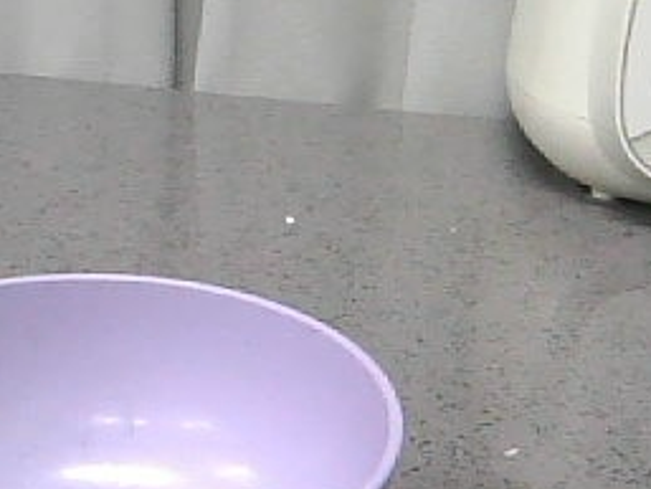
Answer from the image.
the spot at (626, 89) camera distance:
556 millimetres
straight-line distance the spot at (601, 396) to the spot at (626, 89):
186 millimetres
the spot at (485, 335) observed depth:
459 millimetres
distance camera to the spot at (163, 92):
743 millimetres
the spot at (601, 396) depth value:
421 millimetres
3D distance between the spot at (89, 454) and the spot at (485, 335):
180 millimetres
